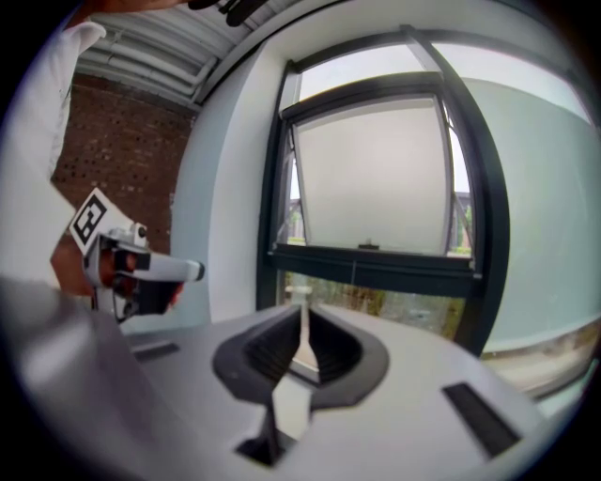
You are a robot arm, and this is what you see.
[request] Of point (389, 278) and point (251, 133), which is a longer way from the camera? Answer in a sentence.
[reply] Of the two, point (389, 278) and point (251, 133), the farther is point (251, 133).
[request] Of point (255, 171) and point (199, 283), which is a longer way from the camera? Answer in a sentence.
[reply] Of the two, point (255, 171) and point (199, 283), the farther is point (255, 171).
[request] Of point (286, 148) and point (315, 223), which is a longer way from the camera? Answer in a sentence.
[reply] Of the two, point (286, 148) and point (315, 223), the farther is point (315, 223).
